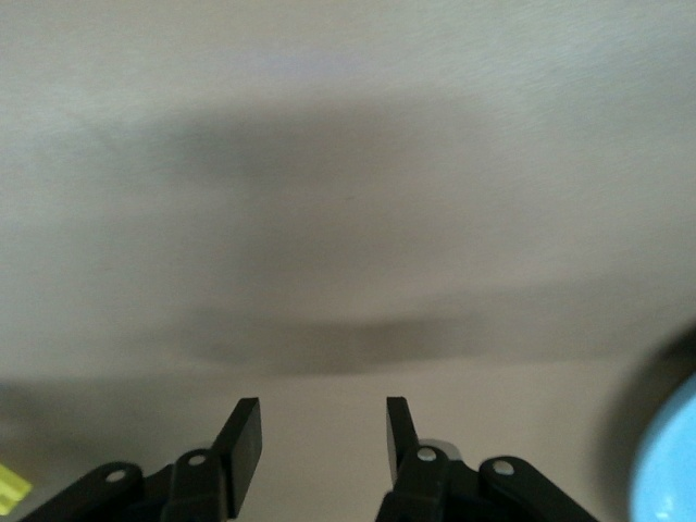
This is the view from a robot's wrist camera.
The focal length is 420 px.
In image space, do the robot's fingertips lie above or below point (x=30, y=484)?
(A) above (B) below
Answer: (A)
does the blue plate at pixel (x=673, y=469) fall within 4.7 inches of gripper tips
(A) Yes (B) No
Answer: (B)
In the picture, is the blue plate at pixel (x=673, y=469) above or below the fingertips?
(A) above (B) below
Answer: (B)
